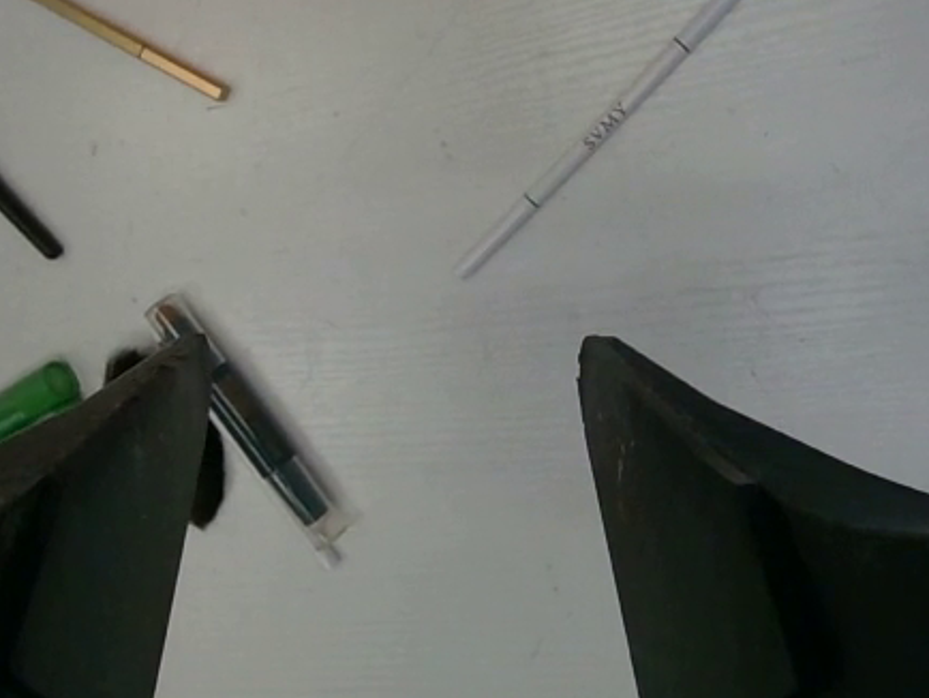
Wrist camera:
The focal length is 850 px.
Q: Compared with the jaws, is the white stick at 615,116 on the left or the right? It may not be in the frame, in which case answer 'missing'.
A: Right.
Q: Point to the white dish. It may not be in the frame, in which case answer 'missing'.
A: missing
